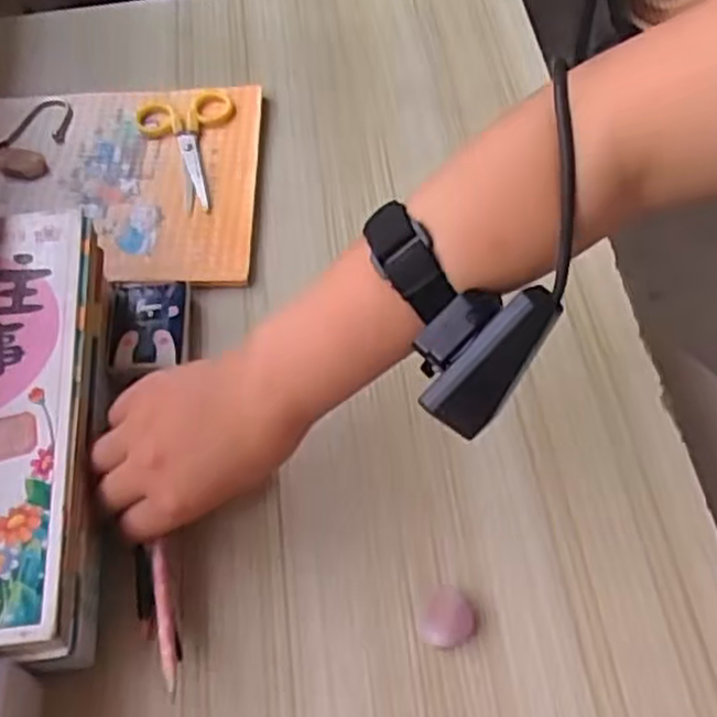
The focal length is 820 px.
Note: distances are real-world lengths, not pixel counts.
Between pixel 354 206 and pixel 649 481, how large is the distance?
0.26 meters

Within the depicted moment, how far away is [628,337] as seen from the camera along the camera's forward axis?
0.52 m

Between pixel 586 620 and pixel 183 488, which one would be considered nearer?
pixel 183 488

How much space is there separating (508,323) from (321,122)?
338 mm

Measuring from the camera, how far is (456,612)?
0.42 meters

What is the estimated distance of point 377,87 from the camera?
64.9 cm

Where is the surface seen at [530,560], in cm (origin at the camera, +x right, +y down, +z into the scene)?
(9.1, 10.8, 45.4)

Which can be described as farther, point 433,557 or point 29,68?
point 29,68

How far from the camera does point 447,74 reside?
2.165 feet

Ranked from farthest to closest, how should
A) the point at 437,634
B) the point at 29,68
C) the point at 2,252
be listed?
the point at 29,68 > the point at 2,252 > the point at 437,634

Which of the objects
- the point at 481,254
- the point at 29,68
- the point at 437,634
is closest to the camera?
the point at 481,254

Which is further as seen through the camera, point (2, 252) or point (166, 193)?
point (166, 193)

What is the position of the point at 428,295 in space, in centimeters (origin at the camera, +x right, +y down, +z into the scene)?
(3.0, -2.8, 36.5)

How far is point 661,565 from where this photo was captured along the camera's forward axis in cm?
45.8

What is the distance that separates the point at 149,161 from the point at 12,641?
357 millimetres

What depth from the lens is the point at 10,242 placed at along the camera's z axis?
0.46 m

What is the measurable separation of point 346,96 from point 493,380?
1.180 ft

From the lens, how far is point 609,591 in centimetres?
45.1

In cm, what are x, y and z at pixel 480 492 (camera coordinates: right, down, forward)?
(6.7, 7.5, 47.0)

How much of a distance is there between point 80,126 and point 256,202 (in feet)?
0.52

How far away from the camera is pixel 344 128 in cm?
62.9

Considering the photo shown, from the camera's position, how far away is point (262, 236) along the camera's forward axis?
21.98 inches

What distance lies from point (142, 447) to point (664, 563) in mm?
284
